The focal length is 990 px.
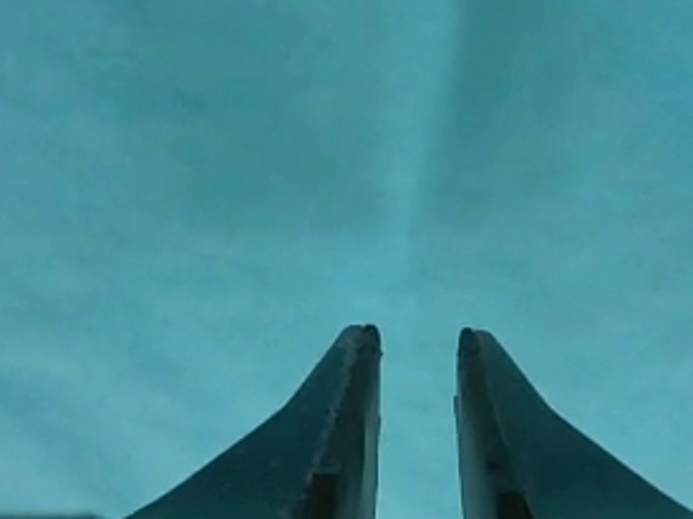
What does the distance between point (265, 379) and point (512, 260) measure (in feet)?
0.167

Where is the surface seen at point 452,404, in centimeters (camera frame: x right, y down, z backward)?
(2.0, 2.7, -18.6)

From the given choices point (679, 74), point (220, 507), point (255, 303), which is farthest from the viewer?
point (255, 303)

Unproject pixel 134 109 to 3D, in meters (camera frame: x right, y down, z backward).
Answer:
(-0.034, -0.024, -0.161)

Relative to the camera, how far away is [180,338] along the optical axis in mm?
182

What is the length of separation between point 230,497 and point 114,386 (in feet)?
0.349

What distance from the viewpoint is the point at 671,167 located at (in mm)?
163

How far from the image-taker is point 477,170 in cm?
16.4

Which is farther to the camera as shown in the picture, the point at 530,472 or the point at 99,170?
the point at 99,170

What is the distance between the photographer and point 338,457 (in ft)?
0.313

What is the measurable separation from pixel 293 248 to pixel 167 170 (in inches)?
0.98

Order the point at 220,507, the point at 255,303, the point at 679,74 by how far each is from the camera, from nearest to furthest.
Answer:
the point at 220,507 → the point at 679,74 → the point at 255,303

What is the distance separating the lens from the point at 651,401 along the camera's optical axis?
18.6cm

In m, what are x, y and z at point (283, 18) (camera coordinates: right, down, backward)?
(-0.010, -0.037, -0.153)

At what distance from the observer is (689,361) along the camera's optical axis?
18.2 centimetres

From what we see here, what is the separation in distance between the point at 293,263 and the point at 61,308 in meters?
0.042

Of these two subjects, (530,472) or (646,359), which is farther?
(646,359)

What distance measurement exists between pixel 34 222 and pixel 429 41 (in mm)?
73

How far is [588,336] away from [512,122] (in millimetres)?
45

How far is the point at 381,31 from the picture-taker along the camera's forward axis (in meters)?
0.153

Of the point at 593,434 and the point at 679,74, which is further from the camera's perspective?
the point at 593,434

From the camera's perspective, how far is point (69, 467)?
0.644 ft

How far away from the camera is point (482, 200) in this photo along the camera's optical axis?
167mm
